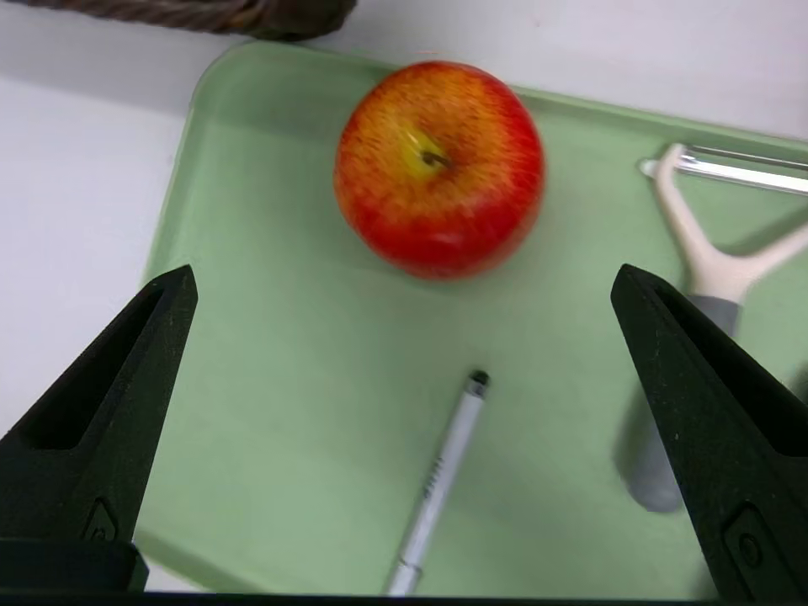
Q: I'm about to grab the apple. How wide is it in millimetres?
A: It's about 79 millimetres across.
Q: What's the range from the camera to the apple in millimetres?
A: The depth is 189 millimetres.
